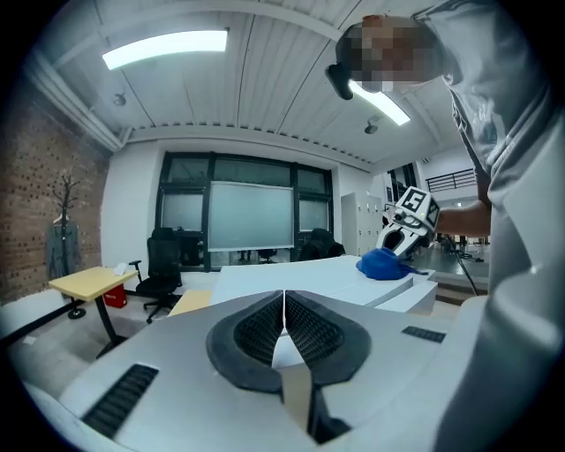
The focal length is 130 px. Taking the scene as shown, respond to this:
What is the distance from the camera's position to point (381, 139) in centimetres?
204.5

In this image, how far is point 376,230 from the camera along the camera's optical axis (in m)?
2.486

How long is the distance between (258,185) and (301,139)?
1.281 m

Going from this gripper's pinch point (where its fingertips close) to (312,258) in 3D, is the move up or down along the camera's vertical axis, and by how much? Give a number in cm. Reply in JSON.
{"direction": "down", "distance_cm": 22.1}

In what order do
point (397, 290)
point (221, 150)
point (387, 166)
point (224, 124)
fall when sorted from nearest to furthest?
point (397, 290) < point (224, 124) < point (221, 150) < point (387, 166)

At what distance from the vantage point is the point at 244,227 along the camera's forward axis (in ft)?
8.023

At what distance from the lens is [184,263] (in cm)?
207.1

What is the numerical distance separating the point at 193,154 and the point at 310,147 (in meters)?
2.328

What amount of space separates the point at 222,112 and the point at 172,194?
64.71 inches

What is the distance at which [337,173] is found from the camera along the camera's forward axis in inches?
110.20

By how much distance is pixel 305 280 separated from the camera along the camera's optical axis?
26.6 cm

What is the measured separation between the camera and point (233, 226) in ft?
7.804

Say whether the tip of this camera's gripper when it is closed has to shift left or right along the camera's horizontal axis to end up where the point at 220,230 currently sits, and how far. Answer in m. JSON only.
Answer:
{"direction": "left", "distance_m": 1.159}

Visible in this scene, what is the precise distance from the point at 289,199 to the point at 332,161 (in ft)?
4.324

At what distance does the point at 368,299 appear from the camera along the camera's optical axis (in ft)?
0.532

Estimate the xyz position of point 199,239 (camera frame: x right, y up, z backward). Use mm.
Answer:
(-1490, -264, -2149)

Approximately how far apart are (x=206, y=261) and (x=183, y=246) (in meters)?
0.511

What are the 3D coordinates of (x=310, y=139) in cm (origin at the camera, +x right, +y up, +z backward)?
(53.3, 171.0, -235.7)

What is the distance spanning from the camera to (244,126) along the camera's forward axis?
1.989 m

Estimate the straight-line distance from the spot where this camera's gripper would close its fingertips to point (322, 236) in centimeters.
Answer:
117.5

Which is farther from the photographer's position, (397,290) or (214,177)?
(214,177)

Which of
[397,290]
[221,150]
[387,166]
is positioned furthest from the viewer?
[387,166]

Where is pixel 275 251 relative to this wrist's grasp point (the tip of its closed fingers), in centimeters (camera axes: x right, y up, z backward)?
(-16.2, -48.2, -256.5)

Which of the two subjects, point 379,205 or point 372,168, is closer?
point 379,205

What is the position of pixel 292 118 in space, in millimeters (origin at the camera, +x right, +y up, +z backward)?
(150, 1732, -1832)

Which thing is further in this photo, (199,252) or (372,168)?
(372,168)

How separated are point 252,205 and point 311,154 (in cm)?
160.5
